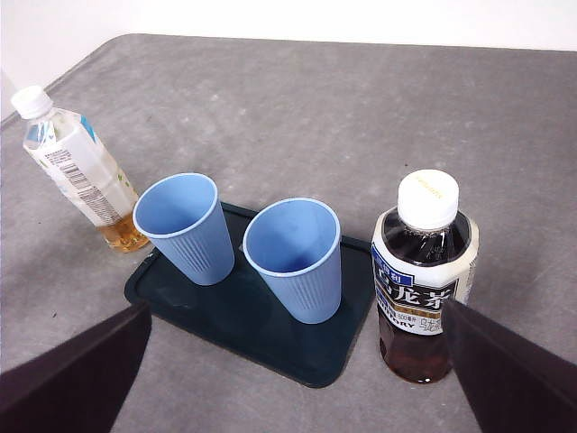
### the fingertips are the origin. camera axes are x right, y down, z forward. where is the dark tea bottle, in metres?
(0.071, -0.014, 0.101)

